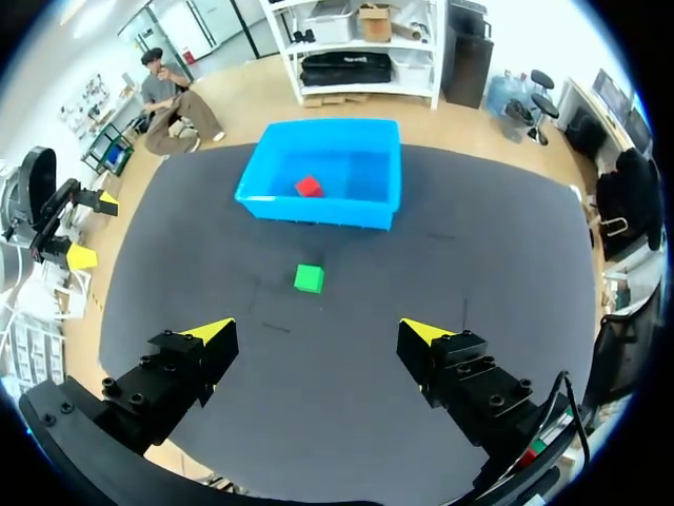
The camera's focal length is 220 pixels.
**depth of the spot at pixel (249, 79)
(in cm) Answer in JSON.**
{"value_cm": 211.7}

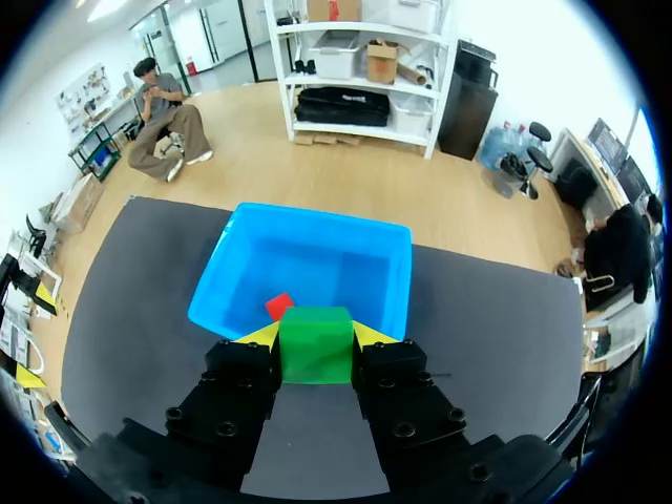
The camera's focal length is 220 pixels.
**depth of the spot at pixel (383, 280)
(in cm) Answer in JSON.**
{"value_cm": 29.1}

